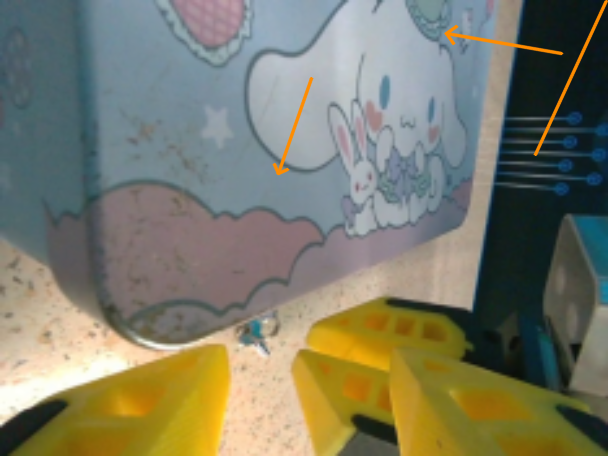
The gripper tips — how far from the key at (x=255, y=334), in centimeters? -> 9.2 cm.
